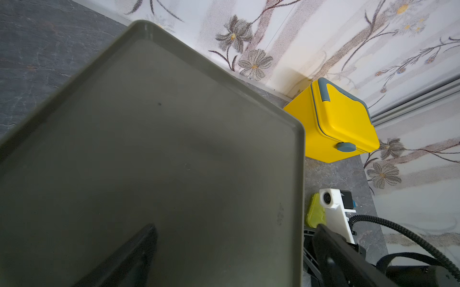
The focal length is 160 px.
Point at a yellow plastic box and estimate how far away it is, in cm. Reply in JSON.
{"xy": [333, 115], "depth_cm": 37.7}
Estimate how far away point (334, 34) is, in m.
0.439
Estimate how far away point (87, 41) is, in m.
0.323
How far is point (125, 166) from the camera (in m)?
0.104
